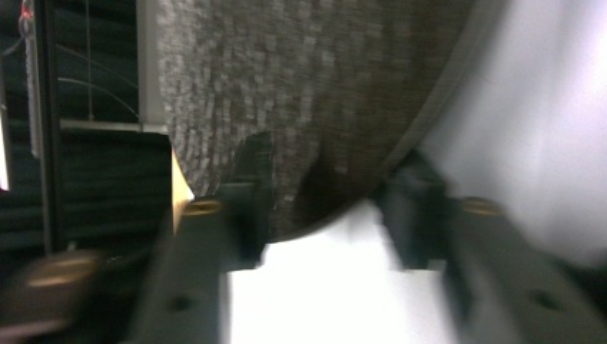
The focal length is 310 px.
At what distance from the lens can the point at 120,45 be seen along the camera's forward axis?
4.443 feet

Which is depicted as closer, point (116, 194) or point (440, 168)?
point (440, 168)

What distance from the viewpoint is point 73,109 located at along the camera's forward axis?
4.215 ft

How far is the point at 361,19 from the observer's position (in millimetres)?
97

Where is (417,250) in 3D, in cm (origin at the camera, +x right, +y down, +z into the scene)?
(3.0, 2.1, 8.2)

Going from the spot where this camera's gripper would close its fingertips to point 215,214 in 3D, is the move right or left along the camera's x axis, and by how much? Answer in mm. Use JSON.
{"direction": "left", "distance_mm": 32}

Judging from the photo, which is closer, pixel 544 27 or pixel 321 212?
pixel 544 27

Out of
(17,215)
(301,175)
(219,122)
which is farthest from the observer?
(17,215)

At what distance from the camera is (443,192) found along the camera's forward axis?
7.9 cm

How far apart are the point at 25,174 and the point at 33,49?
0.713 metres

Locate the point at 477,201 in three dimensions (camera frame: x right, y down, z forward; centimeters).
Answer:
(4.2, 0.7, 7.6)

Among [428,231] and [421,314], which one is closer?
[428,231]

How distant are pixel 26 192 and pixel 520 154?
67.30 inches

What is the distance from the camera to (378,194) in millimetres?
96

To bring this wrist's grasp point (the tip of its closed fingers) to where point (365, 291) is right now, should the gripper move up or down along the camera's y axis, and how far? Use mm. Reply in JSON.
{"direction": "down", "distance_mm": 46}

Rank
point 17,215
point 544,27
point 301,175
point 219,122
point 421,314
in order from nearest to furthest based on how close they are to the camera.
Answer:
point 544,27 → point 421,314 → point 301,175 → point 219,122 → point 17,215

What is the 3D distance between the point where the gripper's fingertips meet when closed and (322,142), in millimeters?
14

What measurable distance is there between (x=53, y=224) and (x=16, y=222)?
28.74 inches

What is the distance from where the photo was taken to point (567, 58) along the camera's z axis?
72 mm

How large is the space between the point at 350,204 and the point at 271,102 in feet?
0.219

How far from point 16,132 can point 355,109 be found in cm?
160.4

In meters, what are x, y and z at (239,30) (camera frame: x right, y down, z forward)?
(-0.035, -0.078, 0.170)

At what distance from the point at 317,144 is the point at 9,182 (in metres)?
1.519

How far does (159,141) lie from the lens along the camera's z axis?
59.95 inches

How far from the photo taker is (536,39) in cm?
7.7

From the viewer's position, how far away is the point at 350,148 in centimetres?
10.3

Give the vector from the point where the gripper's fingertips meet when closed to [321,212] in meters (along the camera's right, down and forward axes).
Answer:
(-0.003, 0.014, 0.010)
